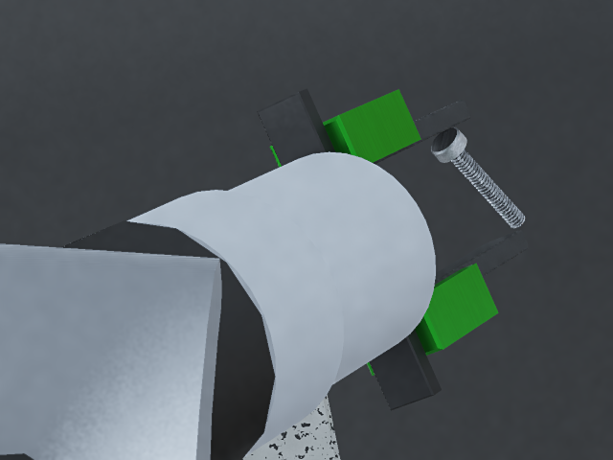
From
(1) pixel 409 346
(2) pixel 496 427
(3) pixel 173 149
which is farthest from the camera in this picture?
(3) pixel 173 149

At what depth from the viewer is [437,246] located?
1.801m

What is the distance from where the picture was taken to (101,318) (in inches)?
19.83

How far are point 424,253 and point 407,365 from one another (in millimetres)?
39

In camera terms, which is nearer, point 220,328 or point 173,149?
point 220,328

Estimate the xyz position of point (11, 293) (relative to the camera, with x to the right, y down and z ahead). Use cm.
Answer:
(-6.5, 1.4, 51.0)

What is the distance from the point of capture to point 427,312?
681 millimetres

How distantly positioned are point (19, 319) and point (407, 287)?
0.568 ft

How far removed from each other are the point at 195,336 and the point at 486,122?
4.514 ft

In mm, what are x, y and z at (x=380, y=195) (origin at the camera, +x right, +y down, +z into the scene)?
(21, -10, 653)

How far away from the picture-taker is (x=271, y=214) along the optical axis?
1.999 ft

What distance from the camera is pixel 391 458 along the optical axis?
170.7 cm

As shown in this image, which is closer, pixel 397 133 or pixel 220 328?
pixel 220 328

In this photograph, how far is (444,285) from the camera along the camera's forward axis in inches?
27.30

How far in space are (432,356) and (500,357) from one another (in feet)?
0.168

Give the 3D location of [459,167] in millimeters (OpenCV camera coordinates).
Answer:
(49, -20, 753)

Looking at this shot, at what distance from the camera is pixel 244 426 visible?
57.3cm

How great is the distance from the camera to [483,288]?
71.0 centimetres

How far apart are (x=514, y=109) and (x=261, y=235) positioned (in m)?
1.288

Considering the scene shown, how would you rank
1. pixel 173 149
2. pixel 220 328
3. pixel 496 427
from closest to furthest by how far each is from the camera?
pixel 220 328 < pixel 496 427 < pixel 173 149

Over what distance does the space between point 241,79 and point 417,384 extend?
1.213 metres

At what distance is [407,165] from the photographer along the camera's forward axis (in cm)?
184.0

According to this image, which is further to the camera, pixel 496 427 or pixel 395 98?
pixel 496 427
